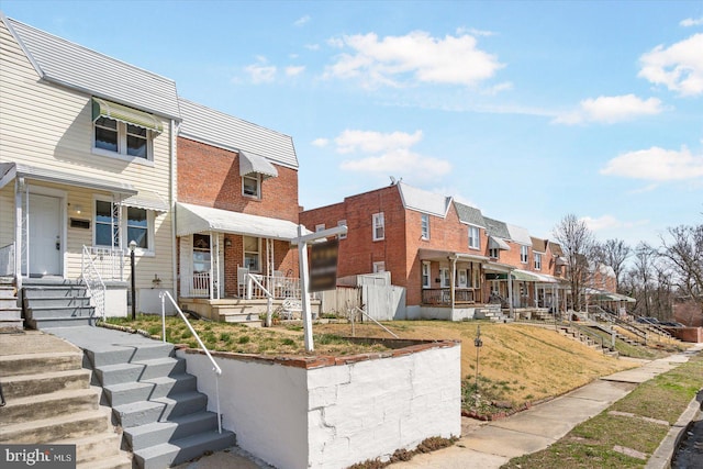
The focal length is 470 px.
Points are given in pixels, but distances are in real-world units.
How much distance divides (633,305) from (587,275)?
116 ft

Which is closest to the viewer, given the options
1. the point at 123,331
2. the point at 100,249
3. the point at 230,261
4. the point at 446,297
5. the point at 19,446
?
the point at 19,446

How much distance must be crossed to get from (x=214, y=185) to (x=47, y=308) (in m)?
7.81

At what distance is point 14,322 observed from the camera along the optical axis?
30.1ft

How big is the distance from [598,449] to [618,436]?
1.16 m

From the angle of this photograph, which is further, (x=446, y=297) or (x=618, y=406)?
(x=446, y=297)

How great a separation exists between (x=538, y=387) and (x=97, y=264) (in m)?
12.6

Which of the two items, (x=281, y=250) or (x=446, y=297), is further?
(x=446, y=297)

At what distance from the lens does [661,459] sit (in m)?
6.99

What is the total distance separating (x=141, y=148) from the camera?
1488cm

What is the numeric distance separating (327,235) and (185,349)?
2973 mm

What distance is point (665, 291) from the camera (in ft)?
232

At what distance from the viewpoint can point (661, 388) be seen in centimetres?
1355

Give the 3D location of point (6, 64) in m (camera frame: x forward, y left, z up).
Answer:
(12.10, 8.89, 4.38)

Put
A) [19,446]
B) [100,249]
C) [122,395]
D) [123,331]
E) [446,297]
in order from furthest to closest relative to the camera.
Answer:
1. [446,297]
2. [100,249]
3. [123,331]
4. [122,395]
5. [19,446]

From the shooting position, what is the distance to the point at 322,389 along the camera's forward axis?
17.9 ft

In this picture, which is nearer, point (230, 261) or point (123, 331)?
point (123, 331)

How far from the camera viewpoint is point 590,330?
29.8 metres

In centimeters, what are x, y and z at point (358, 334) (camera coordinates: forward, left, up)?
(1379, -21, -293)

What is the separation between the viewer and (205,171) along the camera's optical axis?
16766 mm

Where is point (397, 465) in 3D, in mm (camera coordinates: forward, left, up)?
(6215, -603, -3050)

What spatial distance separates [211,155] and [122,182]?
386 cm

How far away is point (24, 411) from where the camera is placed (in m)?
5.35
